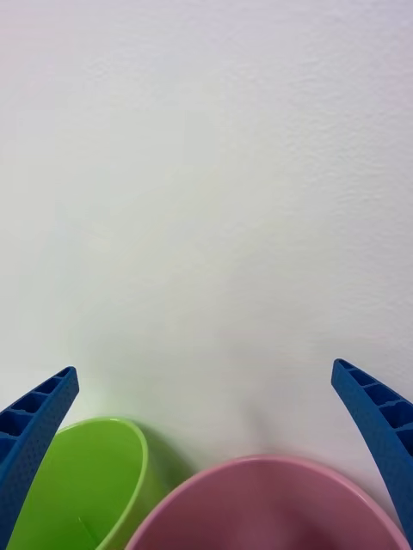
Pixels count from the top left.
Input: Depth estimate for point 114,232, please. Report lengths in centimeters. No need to be exact. Just the number.
Output: 25
Input: Let me know the depth of point 138,234. Report lengths in centimeters. No need to be exact. Just the number.
Output: 24
Input: Tell me the distance between the camera and point 45,157. Report lengths in centimeters. No need to be exact. Just the number.
Output: 26
